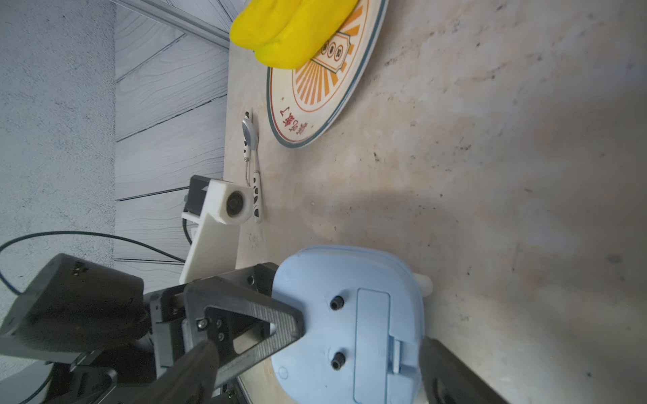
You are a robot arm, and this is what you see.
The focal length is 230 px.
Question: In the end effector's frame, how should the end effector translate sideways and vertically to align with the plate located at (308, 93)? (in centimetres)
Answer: It's 1.4 centimetres left and 8.8 centimetres up in the gripper's frame.

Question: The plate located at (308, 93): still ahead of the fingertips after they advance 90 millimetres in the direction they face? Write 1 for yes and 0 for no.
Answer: 1

